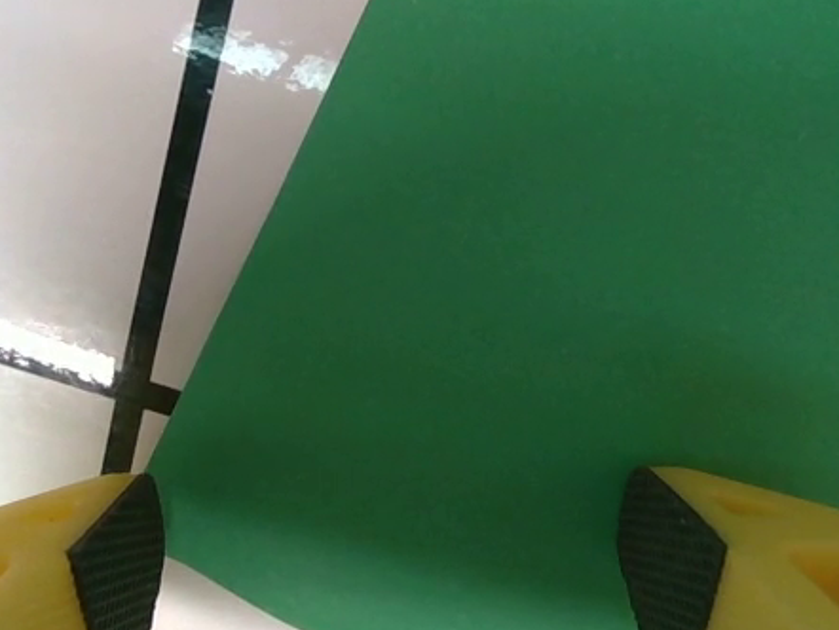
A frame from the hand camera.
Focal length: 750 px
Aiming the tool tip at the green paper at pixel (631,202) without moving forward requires 27 mm right and 37 mm up.
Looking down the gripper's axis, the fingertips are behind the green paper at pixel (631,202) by 11 mm.
